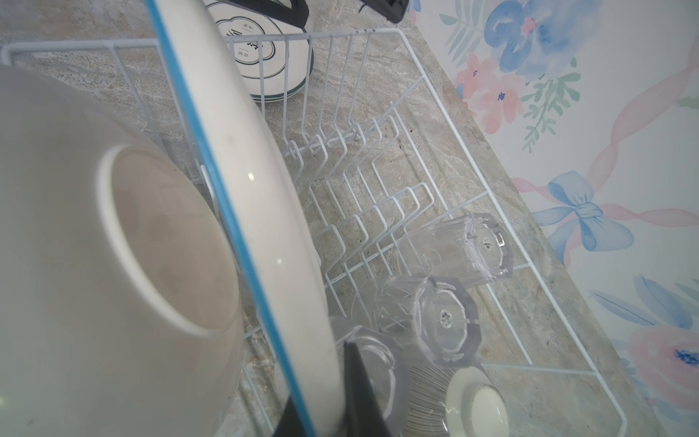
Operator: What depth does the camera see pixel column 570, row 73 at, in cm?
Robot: Pixel column 570, row 73 appears at a camera distance of 38.5 cm.
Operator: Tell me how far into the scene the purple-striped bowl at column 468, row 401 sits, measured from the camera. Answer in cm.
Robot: The estimated depth of the purple-striped bowl at column 468, row 401 from the camera is 21.6 cm.
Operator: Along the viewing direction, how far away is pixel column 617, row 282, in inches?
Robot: Measured from the camera, pixel column 617, row 282 is 16.8 in away.
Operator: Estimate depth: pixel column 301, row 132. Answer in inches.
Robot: From where the picture was taken, pixel column 301, row 132 is about 13.1 in away.
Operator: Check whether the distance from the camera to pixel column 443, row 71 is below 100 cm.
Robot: Yes
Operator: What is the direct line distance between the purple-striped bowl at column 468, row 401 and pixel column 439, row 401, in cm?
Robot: Straight-line distance, the purple-striped bowl at column 468, row 401 to pixel column 439, row 401: 2.5 cm.
